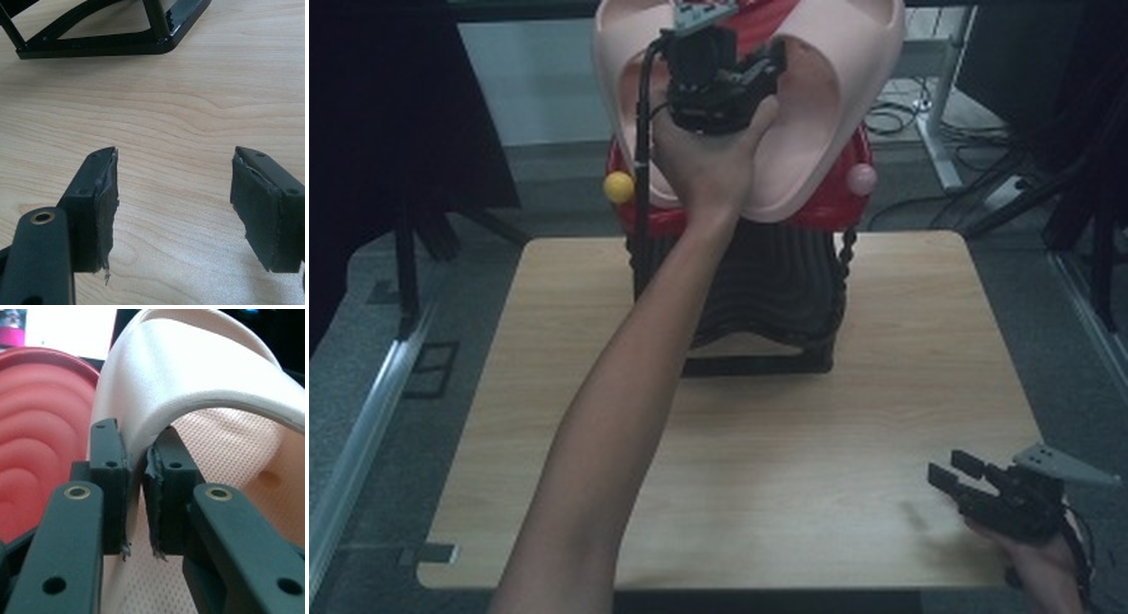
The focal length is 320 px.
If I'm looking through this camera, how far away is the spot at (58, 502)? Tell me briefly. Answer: 72 millimetres from the camera.
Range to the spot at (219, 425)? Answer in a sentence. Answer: It's roughly 213 millimetres from the lens.
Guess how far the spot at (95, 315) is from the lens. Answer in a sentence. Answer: The camera is 1619 millimetres from the spot at (95, 315).
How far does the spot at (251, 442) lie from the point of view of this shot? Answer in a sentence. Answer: That's 210 millimetres.
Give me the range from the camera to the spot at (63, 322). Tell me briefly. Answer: Looks like 1552 millimetres.
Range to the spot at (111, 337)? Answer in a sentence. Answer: I'd say 1714 millimetres.
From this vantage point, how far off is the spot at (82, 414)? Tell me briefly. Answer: 259 millimetres, roughly.
